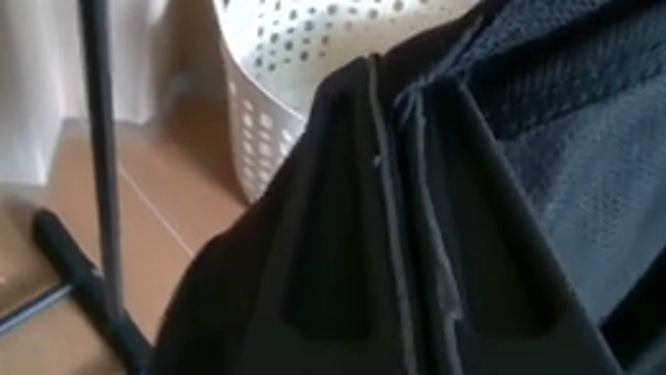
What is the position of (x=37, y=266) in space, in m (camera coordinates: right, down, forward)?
(-0.411, 0.108, 1.150)

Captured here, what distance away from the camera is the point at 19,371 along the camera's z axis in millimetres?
1069

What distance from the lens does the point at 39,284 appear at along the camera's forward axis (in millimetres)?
1137

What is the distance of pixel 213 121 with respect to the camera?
1.345 m

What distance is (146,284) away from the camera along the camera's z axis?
1.170 m

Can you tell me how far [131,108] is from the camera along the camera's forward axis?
1.257 metres

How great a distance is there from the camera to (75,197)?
1.217 m

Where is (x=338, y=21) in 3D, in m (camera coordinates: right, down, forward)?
(0.007, -0.269, 1.316)

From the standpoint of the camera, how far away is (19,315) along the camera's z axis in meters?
1.093

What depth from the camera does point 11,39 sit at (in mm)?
939

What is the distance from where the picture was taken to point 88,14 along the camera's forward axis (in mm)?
613
